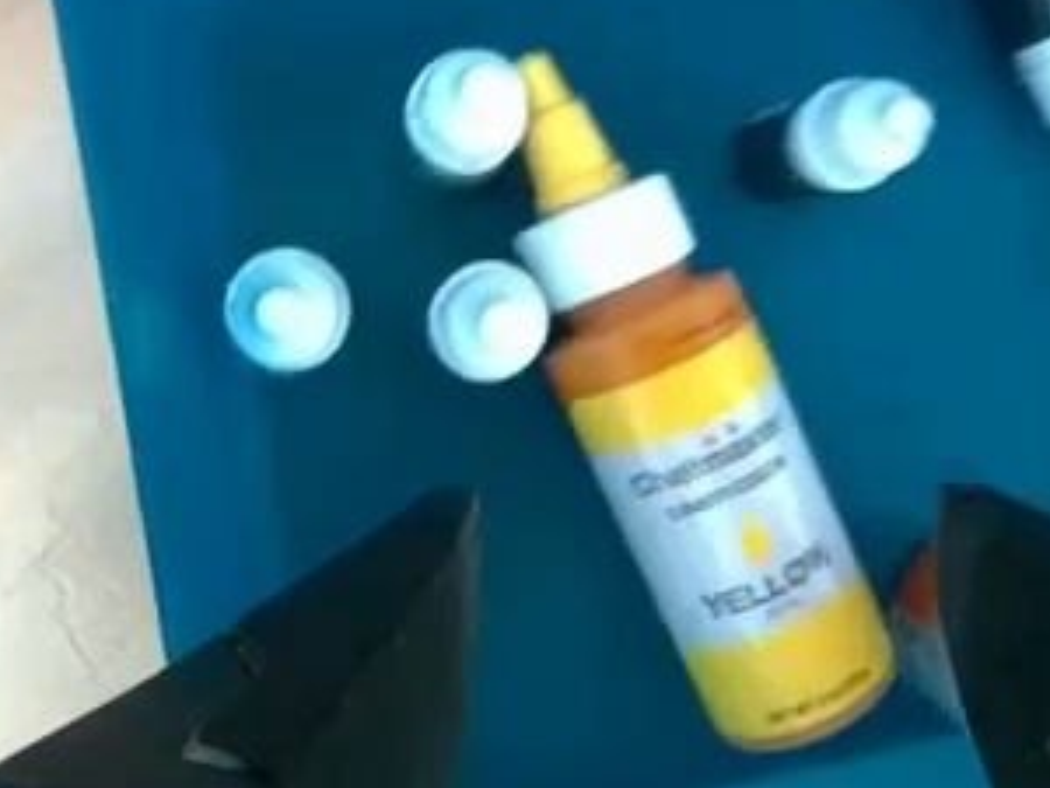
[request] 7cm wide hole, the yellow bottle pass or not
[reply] yes
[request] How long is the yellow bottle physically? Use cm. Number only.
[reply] 12.2
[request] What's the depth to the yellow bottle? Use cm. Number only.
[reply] 18.5
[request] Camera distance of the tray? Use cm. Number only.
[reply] 20.4
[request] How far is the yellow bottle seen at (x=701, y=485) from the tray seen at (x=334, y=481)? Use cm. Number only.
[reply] 6.7
